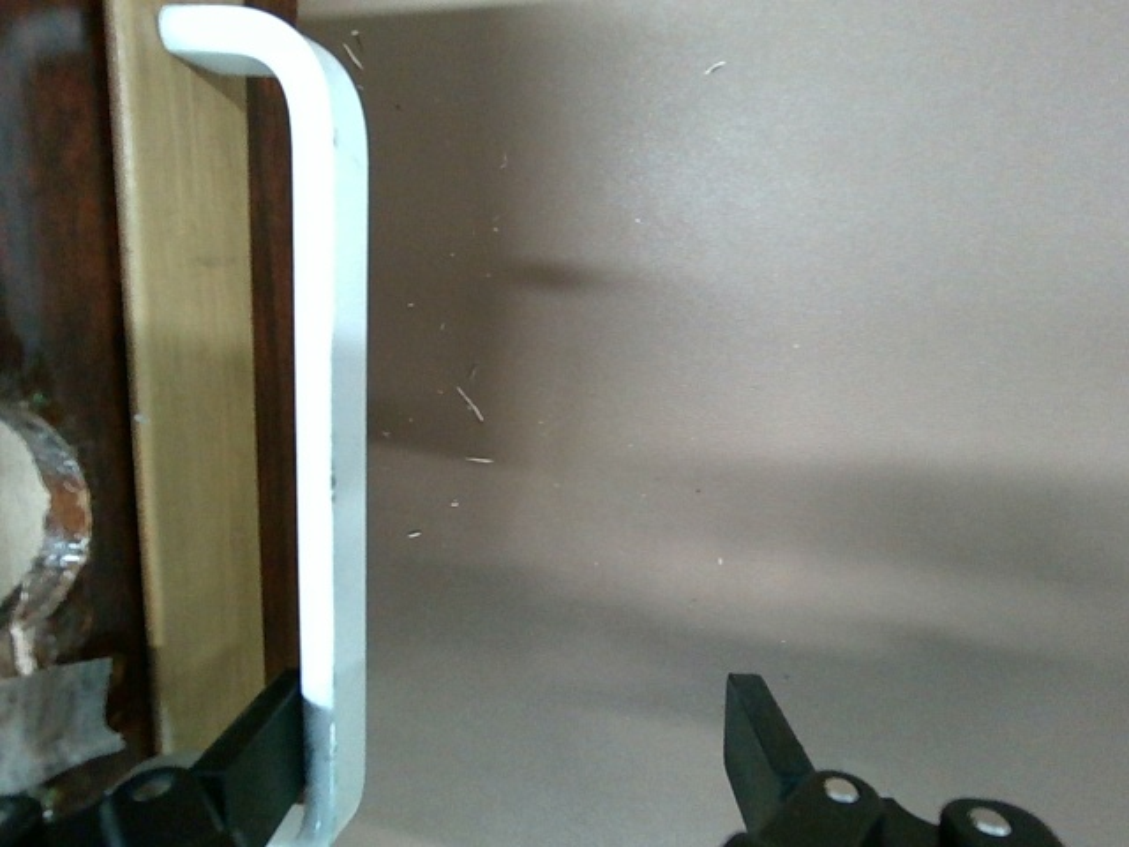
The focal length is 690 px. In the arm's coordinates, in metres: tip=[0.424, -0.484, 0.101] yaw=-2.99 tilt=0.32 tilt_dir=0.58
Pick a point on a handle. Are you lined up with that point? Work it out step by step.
Handle: at (224, 39)
Spot straight below the gripper: (626, 529)
Error right in the picture: about -0.044 m
Error up in the picture: about 0.140 m
Picture right, in the arm's axes = (cos(yaw), sin(yaw)) = (cos(-2.99), sin(-2.99)) = (-0.989, -0.151)
Picture up, in the arm's axes = (-sin(yaw), cos(yaw)) = (0.151, -0.989)
Move = error right * picture right + error up * picture up = -0.044 * (-0.989, -0.151) + 0.140 * (0.151, -0.989) = (0.065, -0.132) m
Target = tip + move = (0.424, -0.484) + (0.065, -0.132) = (0.489, -0.616) m
Length of the move = sqrt(0.065^2 + (-0.132)^2) = 0.147 m
Lined up (within 0.02 m)? 0.147 >= 0.02, so no
